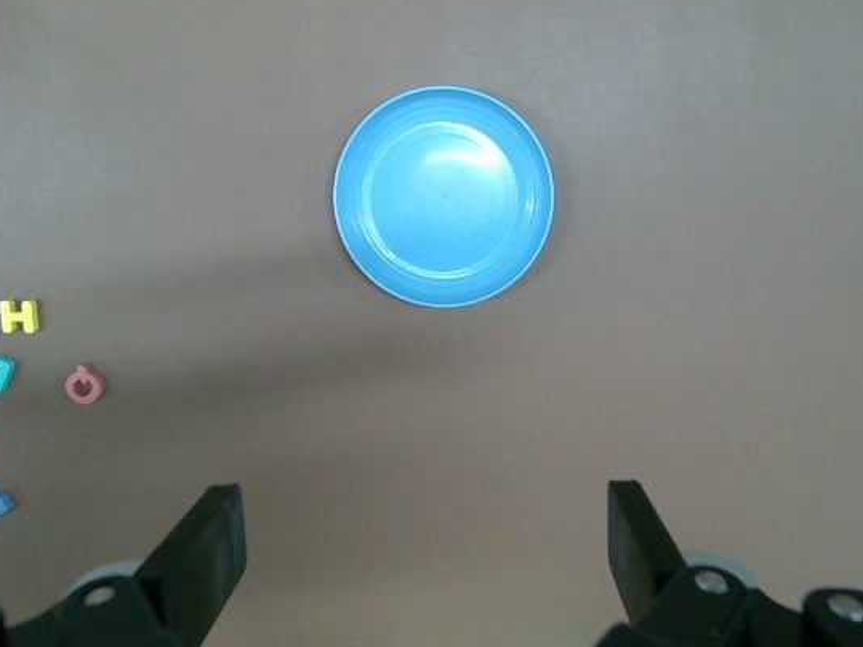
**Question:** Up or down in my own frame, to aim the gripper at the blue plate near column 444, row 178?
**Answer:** up

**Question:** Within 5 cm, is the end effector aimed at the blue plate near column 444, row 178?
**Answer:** No

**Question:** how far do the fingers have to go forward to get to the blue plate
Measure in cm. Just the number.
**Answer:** 41.9

